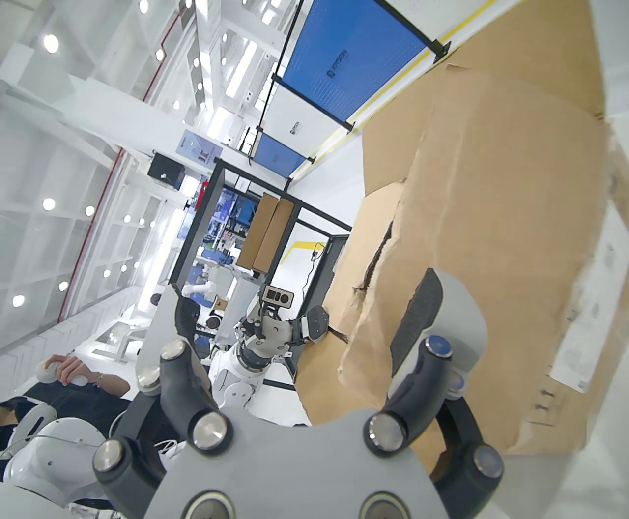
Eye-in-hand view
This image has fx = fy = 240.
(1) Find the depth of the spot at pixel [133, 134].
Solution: 3.07 metres
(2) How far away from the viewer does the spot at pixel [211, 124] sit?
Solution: 4.63 metres
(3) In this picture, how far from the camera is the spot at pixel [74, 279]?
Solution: 3.88 metres
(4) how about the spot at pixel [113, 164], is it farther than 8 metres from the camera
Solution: No
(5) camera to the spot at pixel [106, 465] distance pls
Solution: 0.05 metres
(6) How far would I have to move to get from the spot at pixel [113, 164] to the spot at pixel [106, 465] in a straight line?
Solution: 5.57 metres
